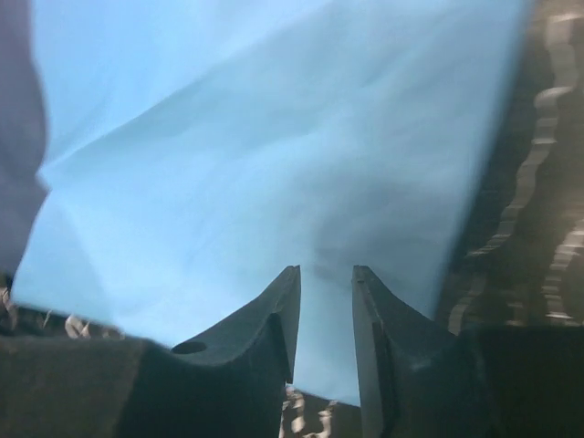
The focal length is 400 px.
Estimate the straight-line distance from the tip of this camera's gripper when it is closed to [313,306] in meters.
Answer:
0.067

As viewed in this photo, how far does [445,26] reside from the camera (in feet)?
0.472

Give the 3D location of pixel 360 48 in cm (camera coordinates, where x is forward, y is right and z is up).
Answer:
(16.0, 2.8, 7.0)

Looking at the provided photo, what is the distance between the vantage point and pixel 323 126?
18.0 centimetres

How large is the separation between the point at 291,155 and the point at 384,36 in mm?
67

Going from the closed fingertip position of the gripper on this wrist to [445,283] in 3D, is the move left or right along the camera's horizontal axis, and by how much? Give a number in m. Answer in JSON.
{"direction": "right", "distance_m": 0.065}

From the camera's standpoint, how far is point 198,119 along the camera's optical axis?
0.690 feet

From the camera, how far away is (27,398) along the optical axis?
0.033m

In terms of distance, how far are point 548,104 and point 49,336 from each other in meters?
0.418

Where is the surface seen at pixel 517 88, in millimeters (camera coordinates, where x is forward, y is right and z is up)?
(140, 84, 49)

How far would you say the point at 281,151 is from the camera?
19.4cm

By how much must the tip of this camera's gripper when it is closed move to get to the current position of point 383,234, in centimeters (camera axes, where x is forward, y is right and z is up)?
(3.4, 3.6, 1.2)

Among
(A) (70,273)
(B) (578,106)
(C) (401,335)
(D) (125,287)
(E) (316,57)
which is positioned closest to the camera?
(C) (401,335)

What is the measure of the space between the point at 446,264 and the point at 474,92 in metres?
0.075

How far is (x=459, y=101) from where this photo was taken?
0.150 metres

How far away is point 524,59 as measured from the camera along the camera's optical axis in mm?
136

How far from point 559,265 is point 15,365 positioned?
17.8 centimetres

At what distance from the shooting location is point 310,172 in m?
0.189

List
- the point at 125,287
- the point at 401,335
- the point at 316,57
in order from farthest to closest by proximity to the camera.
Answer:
the point at 125,287
the point at 316,57
the point at 401,335

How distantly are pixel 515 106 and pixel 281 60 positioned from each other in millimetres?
100

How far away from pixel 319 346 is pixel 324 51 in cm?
15.0

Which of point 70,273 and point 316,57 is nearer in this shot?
point 316,57

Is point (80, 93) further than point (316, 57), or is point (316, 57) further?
point (80, 93)

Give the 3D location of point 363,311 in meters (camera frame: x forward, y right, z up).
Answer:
(0.105, 0.019, -0.025)

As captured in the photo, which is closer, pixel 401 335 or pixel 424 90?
pixel 401 335

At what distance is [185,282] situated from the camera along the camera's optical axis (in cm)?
24.7

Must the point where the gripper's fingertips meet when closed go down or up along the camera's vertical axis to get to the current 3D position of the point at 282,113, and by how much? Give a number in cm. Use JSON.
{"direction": "up", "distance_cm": 6.9}
